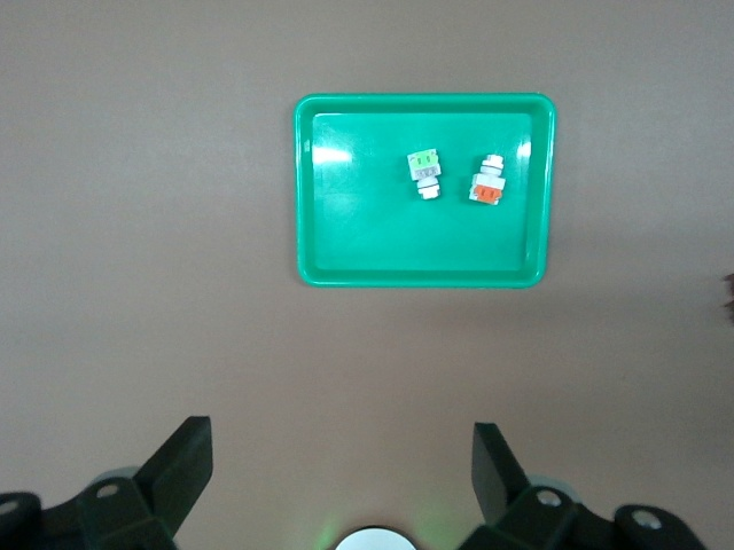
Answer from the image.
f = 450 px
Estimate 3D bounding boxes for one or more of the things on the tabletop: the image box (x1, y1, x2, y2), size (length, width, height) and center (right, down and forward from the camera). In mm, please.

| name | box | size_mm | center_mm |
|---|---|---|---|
| green plastic tray | [294, 93, 555, 288] | [335, 251, 24] | [74, -109, 600] |

